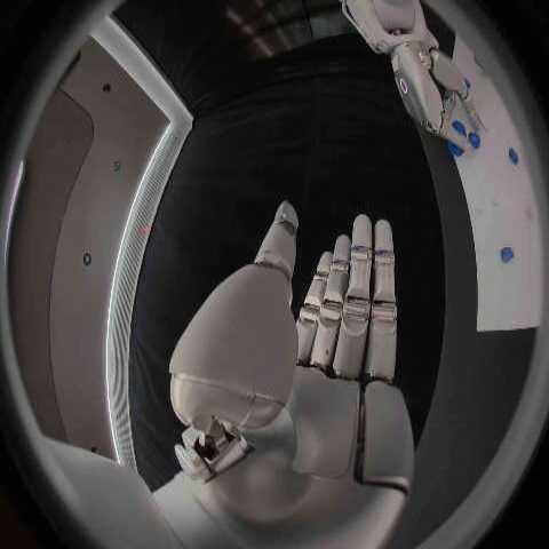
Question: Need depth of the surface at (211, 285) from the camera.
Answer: 719 mm

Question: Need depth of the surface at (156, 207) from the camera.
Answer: 1036 mm

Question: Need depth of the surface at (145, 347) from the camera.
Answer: 801 mm

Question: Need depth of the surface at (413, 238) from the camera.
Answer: 449 mm

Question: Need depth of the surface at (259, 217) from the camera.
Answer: 702 mm

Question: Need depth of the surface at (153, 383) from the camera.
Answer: 728 mm

